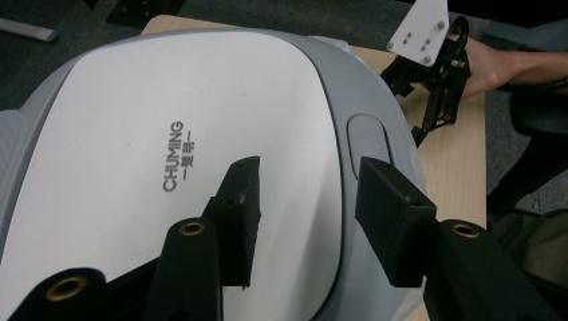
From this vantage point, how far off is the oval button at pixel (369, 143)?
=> About 0.145 m.
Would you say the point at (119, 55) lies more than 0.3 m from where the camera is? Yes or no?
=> No.
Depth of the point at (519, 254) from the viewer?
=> About 0.408 m.
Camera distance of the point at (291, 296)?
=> About 0.117 m.
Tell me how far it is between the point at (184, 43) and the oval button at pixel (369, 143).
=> About 0.125 m.
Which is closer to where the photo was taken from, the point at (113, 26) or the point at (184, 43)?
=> The point at (184, 43).
